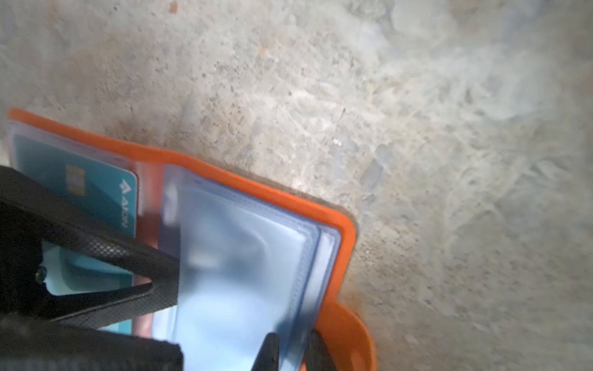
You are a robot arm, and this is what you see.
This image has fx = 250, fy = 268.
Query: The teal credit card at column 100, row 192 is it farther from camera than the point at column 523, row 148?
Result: Yes
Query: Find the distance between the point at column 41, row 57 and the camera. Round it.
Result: 12 centimeters
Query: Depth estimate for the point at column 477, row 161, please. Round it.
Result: 7 centimeters
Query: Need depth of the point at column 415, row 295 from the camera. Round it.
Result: 8 centimeters
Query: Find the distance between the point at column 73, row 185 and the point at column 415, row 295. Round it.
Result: 13 centimeters
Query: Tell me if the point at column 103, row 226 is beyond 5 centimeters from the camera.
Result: Yes
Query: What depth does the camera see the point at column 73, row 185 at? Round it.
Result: 9 centimeters
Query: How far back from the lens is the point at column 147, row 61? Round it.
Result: 10 centimeters
